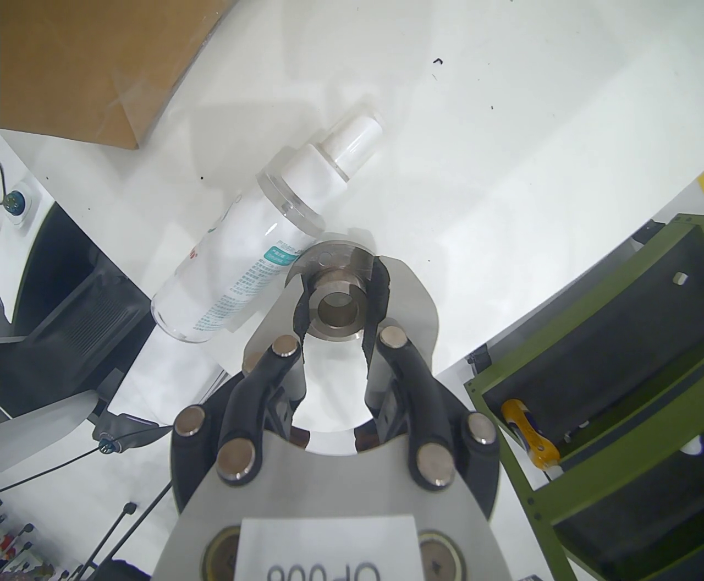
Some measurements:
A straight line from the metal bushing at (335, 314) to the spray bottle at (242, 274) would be 50 mm long.
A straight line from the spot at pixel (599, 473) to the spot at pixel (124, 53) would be 694 mm long.
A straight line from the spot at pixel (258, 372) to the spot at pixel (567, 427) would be 972 mm long.
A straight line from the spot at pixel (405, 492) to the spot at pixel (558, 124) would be 160 mm long.
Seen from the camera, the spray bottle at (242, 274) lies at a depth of 131 mm.
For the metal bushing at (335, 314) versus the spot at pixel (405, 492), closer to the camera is the spot at pixel (405, 492).
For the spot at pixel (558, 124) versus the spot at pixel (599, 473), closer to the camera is the spot at pixel (558, 124).
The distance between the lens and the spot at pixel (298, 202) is 120 mm.
